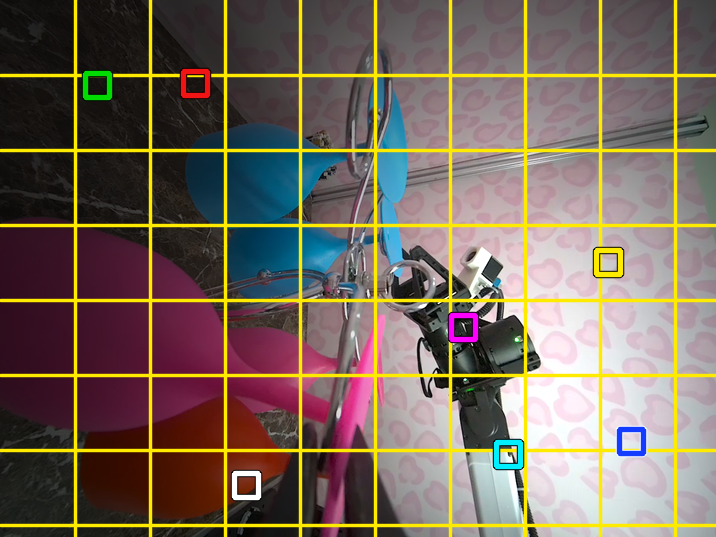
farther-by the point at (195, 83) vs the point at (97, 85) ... 16 centimetres
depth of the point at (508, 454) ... 41 centimetres
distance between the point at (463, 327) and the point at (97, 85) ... 56 centimetres
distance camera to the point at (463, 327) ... 45 centimetres
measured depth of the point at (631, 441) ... 69 centimetres
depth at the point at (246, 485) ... 14 centimetres
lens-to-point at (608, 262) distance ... 77 centimetres
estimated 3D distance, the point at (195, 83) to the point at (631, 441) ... 108 centimetres
